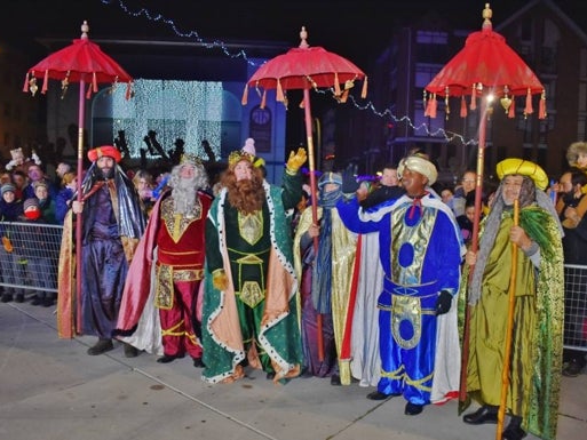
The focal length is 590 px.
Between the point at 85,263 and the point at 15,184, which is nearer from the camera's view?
the point at 85,263

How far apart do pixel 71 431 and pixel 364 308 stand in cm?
240

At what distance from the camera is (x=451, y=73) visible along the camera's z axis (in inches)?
169

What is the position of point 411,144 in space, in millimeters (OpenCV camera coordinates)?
(7516, -4814, 37789)

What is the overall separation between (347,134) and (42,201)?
5256cm

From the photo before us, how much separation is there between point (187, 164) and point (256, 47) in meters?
20.7

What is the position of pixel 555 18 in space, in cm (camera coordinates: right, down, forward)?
(1705, -1310, 3858)

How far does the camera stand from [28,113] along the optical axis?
174ft

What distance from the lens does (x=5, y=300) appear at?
785 centimetres

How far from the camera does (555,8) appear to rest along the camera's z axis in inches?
1508

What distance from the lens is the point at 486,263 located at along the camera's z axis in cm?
422

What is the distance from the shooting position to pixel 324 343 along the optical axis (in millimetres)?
5242

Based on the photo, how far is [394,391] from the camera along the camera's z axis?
185 inches

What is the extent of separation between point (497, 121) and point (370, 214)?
35.7 metres

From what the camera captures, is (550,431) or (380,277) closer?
(550,431)

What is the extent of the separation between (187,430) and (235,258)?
1.54m

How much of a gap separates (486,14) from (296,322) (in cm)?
290

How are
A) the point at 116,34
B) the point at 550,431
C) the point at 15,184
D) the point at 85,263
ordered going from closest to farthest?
the point at 550,431 → the point at 85,263 → the point at 15,184 → the point at 116,34

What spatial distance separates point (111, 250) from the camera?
5908mm

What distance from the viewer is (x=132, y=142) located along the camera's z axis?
84.6 ft

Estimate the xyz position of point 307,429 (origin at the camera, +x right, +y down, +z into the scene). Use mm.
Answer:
(97, 1474, 4172)

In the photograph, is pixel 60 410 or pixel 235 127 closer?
pixel 60 410

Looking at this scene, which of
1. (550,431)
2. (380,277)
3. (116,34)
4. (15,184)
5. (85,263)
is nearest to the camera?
(550,431)
